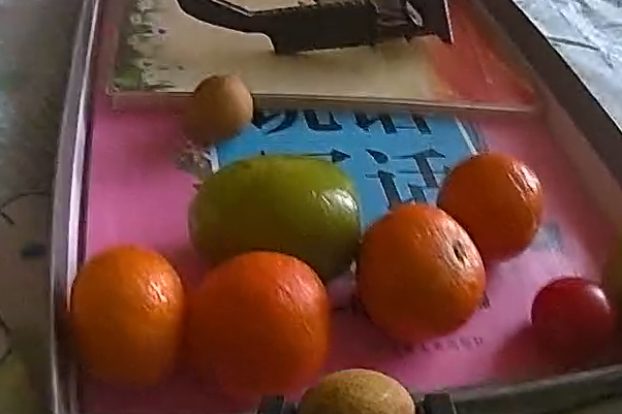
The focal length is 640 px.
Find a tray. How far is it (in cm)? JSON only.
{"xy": [128, 172], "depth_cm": 22.3}
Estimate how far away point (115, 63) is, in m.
0.252
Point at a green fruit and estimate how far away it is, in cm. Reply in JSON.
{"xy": [289, 204], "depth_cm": 18.4}
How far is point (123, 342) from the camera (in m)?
0.145
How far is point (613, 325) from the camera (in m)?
0.202
